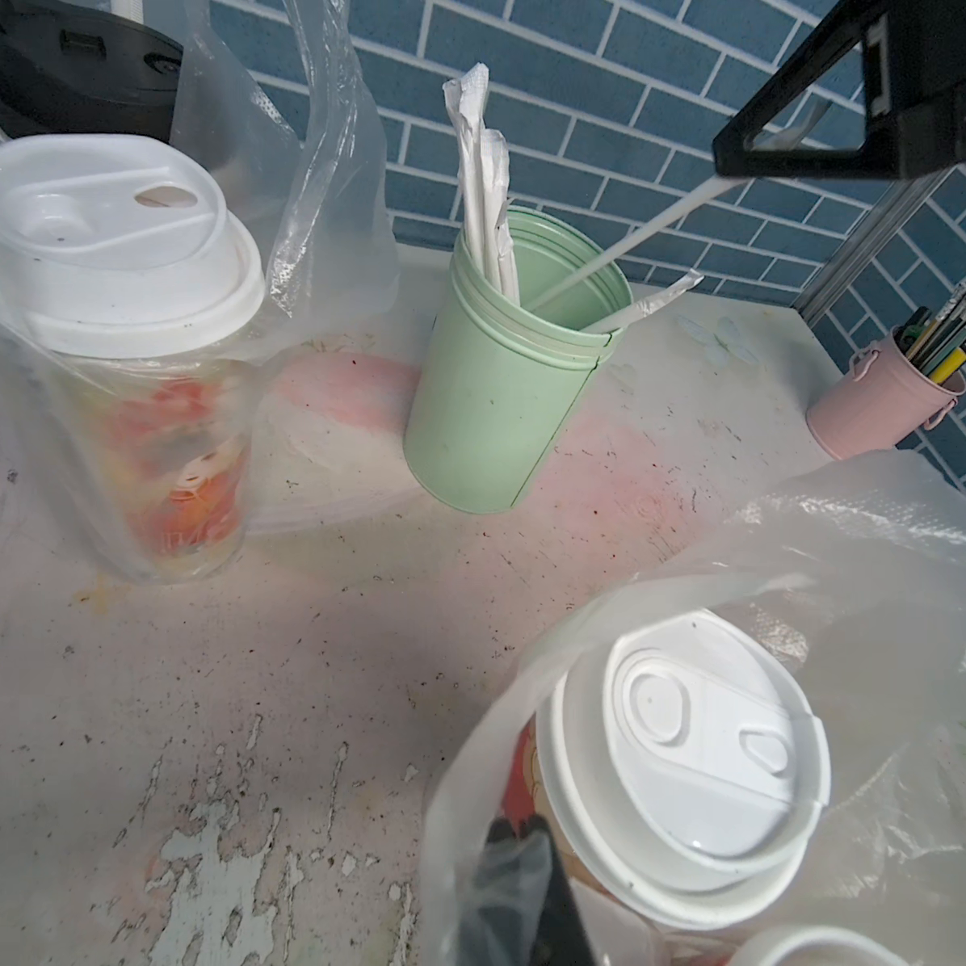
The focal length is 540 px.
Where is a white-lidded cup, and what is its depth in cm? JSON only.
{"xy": [124, 257], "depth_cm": 16.8}
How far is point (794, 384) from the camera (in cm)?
68.5
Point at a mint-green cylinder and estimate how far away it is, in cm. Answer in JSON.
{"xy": [512, 362], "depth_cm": 29.7}
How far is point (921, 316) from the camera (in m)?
0.574
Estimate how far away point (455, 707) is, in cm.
31.8
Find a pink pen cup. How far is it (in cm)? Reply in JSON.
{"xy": [884, 398], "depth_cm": 57.2}
